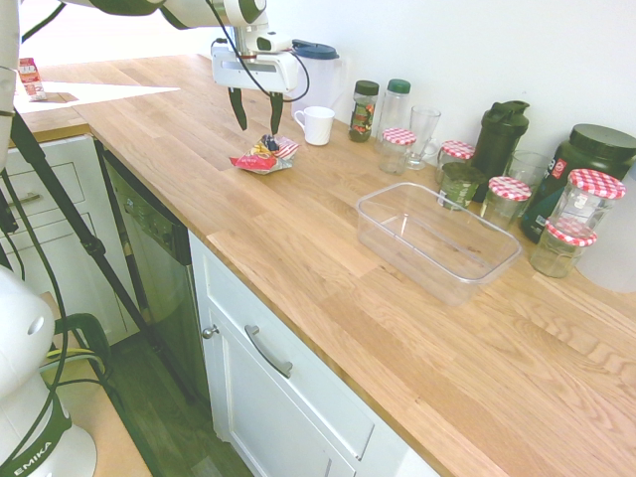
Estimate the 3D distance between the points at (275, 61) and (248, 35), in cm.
6.7
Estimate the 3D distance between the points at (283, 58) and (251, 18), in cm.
10.3
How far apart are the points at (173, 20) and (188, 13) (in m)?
0.035
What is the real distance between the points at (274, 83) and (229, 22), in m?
0.151
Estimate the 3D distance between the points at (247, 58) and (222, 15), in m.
0.127
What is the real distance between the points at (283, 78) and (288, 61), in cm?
3.3
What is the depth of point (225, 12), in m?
0.643
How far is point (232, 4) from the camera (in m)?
0.631
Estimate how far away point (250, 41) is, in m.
0.741
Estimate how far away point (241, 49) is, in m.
0.755
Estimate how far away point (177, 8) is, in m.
0.642
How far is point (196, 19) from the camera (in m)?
0.662
